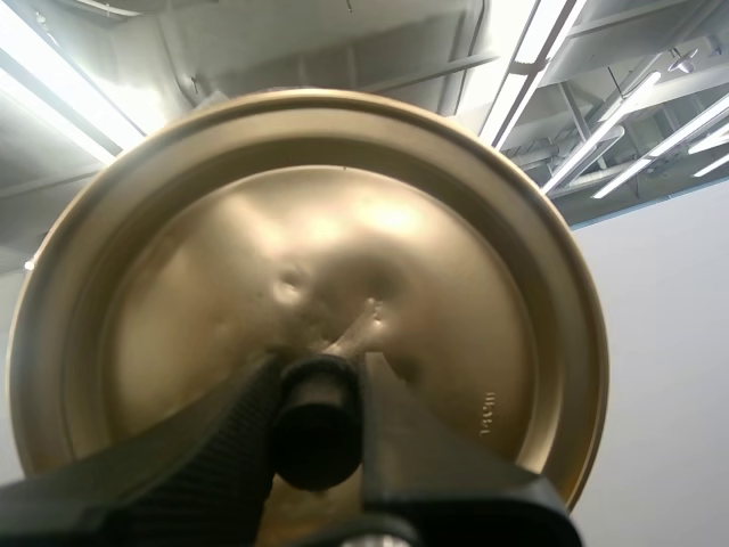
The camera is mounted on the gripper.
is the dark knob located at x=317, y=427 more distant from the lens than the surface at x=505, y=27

no

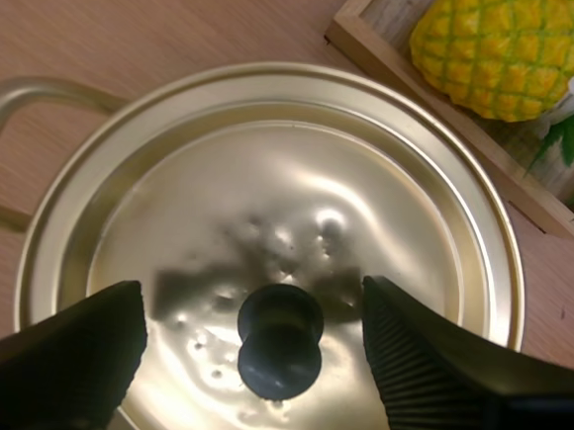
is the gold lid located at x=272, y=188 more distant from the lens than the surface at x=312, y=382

yes

